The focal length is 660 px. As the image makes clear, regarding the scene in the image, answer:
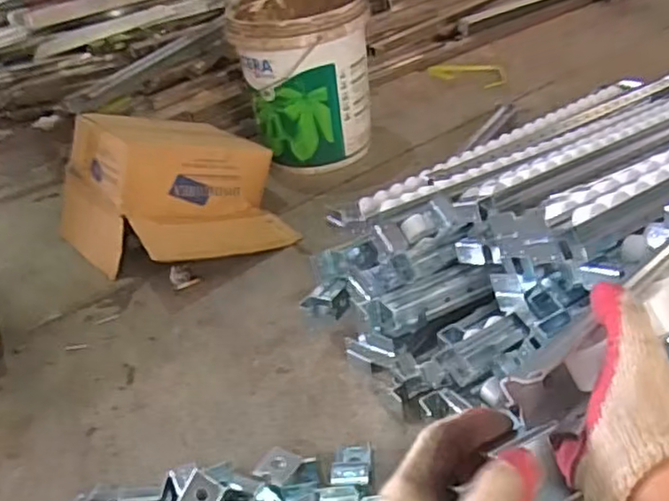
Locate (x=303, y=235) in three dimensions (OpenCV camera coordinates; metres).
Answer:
(-0.064, -0.030, 1.366)

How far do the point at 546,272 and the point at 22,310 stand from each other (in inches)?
37.28

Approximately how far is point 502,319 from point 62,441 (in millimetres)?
637

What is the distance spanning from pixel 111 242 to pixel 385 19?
4.240 ft

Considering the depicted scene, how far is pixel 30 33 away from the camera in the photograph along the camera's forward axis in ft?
6.35

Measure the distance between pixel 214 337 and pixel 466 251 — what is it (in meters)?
0.46

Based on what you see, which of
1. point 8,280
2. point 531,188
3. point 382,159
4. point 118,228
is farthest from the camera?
point 382,159

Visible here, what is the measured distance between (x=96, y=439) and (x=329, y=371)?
1.135 ft

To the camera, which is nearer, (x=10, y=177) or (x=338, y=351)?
(x=338, y=351)

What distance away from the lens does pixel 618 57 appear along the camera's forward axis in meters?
1.96

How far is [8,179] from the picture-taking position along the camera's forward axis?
1.69 meters

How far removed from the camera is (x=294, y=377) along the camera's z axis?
1004 mm

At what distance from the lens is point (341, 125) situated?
4.853ft

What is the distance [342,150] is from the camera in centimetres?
151.6

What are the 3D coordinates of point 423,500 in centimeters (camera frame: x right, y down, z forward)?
(4.3, 11.9, 31.8)

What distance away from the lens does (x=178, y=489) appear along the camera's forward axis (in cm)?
81.2

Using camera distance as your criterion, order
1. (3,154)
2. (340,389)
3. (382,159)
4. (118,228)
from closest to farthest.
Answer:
(340,389) < (118,228) < (382,159) < (3,154)

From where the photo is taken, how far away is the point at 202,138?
1.29 meters

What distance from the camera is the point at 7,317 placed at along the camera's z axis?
1216 mm

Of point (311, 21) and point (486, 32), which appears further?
point (486, 32)

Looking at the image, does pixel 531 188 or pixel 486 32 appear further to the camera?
pixel 486 32

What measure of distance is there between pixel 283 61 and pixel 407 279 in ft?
2.10

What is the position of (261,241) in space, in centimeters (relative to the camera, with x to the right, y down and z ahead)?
(-14.3, -1.9, 130.6)
